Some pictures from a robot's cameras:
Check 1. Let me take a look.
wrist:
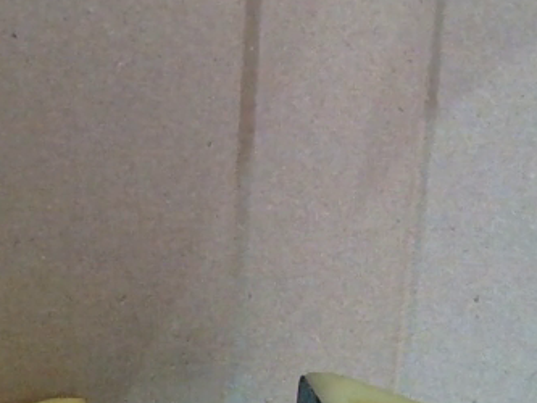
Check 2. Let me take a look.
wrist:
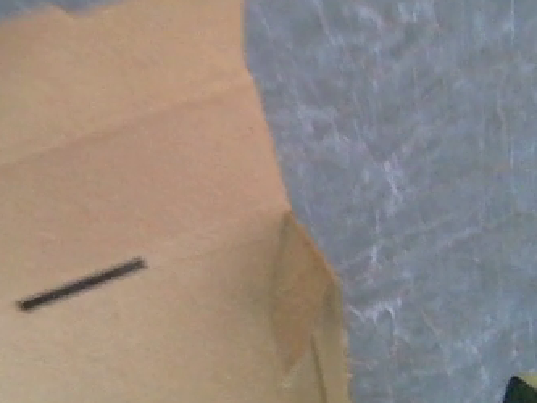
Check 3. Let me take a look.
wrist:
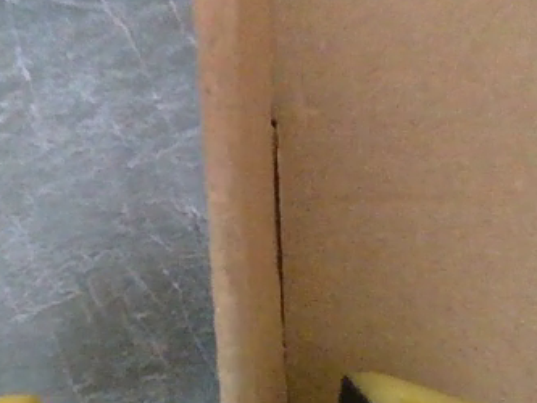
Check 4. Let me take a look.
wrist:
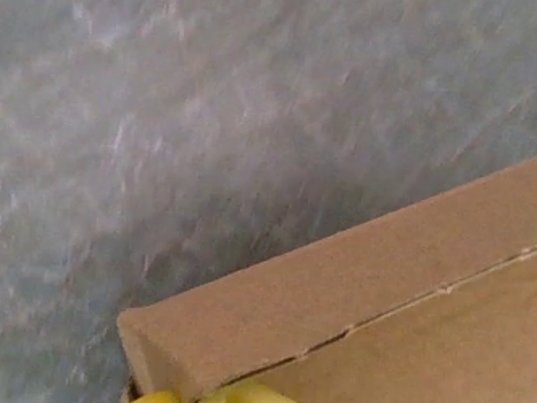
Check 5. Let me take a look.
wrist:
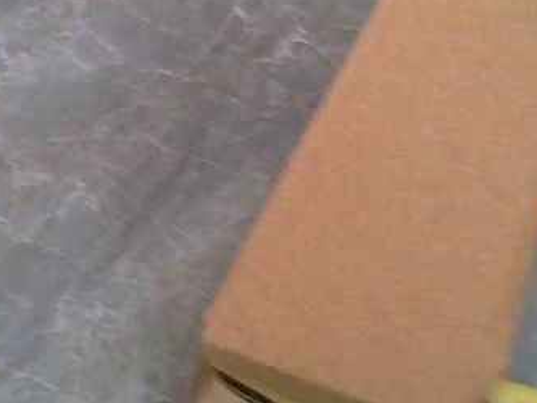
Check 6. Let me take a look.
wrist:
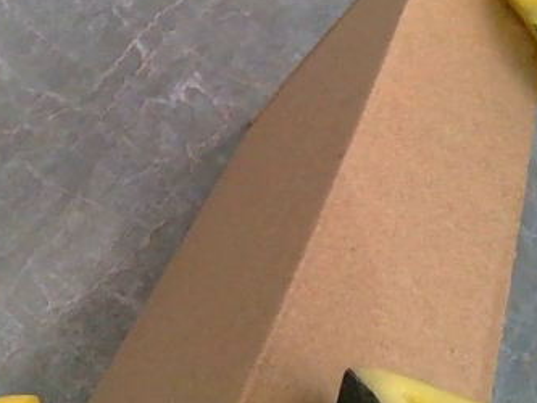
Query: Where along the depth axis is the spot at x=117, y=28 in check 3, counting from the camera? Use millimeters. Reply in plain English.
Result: Its depth is about 105 millimetres.
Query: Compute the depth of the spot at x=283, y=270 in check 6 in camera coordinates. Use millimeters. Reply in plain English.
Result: Roughly 113 millimetres.
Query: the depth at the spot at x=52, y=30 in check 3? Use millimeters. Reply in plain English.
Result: It's about 105 millimetres away.
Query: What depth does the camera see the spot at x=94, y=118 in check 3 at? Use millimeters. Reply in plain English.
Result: Estimated at 107 millimetres.
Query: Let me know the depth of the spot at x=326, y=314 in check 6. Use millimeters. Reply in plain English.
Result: I'd say 105 millimetres.
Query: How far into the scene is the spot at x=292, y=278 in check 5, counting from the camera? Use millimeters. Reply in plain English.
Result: Looks like 91 millimetres.
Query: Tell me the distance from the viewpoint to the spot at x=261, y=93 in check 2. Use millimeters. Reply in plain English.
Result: About 292 millimetres.
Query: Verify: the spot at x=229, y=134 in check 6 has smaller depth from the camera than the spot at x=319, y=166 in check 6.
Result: no
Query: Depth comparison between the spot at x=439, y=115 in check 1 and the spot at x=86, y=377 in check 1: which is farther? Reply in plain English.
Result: The spot at x=439, y=115 in check 1 is the farther one.
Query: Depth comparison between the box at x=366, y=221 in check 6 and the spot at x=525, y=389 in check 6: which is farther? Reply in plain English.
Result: That's the spot at x=525, y=389 in check 6.
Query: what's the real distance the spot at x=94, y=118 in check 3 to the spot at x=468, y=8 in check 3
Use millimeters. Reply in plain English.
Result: Around 63 millimetres.
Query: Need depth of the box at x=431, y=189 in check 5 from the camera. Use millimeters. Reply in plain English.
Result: Its depth is about 102 millimetres.
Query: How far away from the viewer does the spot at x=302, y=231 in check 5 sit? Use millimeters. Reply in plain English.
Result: Around 95 millimetres.
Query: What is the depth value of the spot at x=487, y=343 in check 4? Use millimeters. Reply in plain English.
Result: About 128 millimetres from the camera.
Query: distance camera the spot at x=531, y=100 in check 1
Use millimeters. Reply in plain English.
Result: It's roughly 133 millimetres from the lens.
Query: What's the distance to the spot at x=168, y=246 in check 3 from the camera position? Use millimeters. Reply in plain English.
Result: Estimated at 109 millimetres.
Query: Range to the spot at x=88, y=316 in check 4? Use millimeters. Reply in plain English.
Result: The depth is 210 millimetres.
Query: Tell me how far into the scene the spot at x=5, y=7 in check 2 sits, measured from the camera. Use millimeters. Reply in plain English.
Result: Roughly 227 millimetres.
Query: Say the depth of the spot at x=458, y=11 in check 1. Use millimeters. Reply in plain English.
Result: It's about 118 millimetres away.
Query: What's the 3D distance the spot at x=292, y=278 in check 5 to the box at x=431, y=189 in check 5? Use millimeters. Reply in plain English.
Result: They're about 27 millimetres apart.
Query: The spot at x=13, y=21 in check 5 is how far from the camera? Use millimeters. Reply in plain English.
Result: Close to 277 millimetres.
